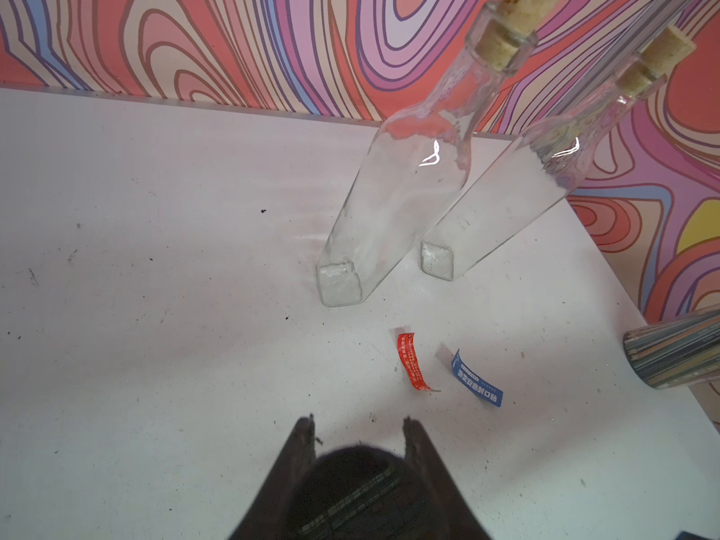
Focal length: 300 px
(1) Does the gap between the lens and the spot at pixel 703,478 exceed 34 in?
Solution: no
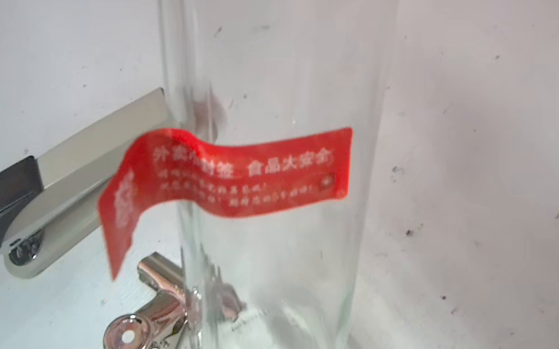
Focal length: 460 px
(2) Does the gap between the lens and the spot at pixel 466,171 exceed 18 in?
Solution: no
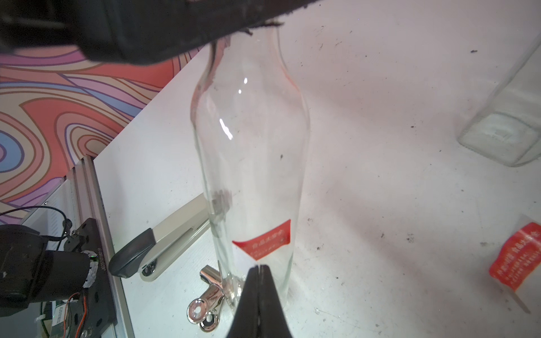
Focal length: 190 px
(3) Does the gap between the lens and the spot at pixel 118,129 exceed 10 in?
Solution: yes
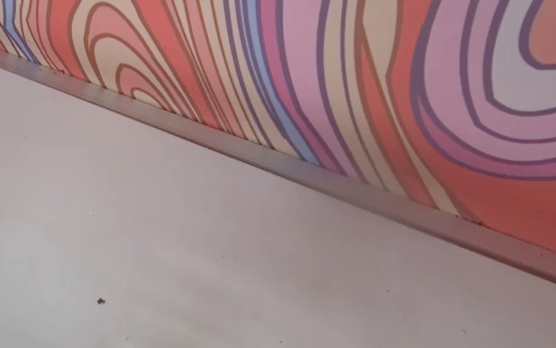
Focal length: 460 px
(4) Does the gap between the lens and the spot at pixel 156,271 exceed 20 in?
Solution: no
